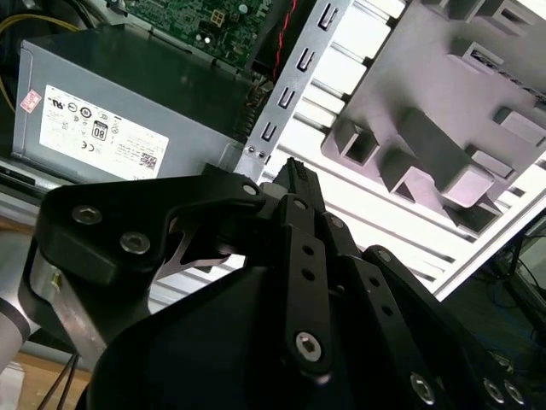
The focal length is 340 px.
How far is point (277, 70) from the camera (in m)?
0.186
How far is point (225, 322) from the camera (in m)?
0.071
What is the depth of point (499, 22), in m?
0.290
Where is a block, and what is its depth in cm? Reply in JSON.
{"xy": [461, 181], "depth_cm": 23.5}
